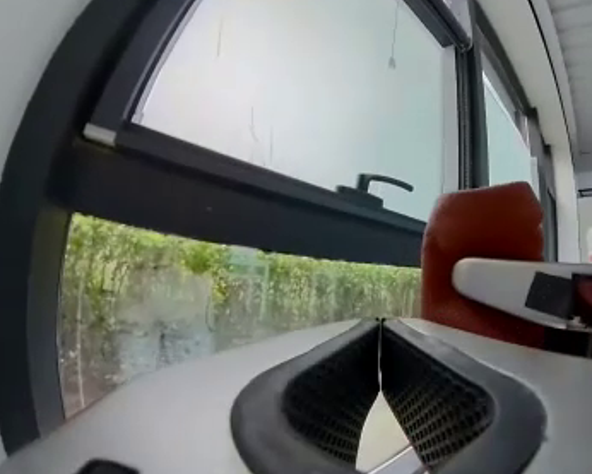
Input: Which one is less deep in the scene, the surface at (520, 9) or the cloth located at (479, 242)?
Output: the cloth located at (479, 242)
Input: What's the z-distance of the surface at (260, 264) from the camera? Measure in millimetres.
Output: 451 millimetres
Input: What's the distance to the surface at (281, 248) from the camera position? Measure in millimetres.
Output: 370 millimetres
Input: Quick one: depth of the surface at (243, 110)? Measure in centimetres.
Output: 38.7 centimetres
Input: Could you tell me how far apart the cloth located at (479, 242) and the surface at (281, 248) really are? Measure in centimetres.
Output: 27.0 centimetres
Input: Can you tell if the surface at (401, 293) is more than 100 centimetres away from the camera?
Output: no
